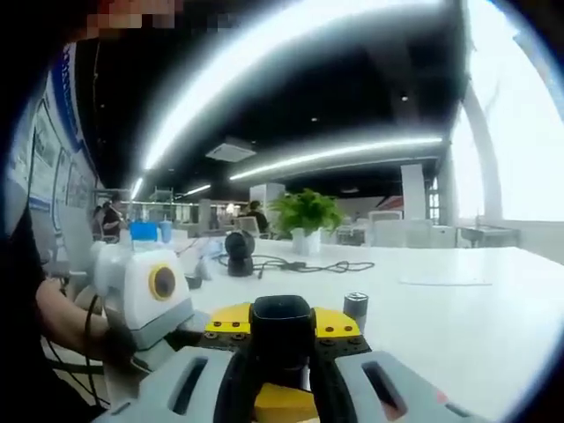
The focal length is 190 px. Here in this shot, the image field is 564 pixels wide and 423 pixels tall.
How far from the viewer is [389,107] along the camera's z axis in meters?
2.29

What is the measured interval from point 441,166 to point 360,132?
2.66 meters

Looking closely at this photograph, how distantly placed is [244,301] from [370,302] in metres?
0.26

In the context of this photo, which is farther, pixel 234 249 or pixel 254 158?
pixel 254 158

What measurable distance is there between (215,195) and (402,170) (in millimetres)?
5298

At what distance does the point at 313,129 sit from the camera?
10.436ft

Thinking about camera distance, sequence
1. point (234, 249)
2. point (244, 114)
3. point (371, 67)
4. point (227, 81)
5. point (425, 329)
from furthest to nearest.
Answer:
point (244, 114)
point (227, 81)
point (371, 67)
point (234, 249)
point (425, 329)

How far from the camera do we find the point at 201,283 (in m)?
0.42

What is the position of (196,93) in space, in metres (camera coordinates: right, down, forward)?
(-1.290, -1.703, 1.908)

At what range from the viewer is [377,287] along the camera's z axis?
405 millimetres

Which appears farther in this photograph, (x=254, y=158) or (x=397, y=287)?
(x=254, y=158)

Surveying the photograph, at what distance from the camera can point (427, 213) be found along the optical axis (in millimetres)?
4230

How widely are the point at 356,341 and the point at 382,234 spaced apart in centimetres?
135.8

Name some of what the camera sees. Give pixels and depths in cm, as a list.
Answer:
- upright dark cylindrical bottle [355, 310]: 18.5 cm
- potted green plant [305, 213]: 83.2 cm

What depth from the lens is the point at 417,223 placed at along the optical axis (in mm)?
1102

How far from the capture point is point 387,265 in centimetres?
60.0

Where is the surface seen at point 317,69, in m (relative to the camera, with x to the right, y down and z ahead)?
(0.325, -1.790, 1.707)

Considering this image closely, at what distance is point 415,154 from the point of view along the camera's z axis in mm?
3670
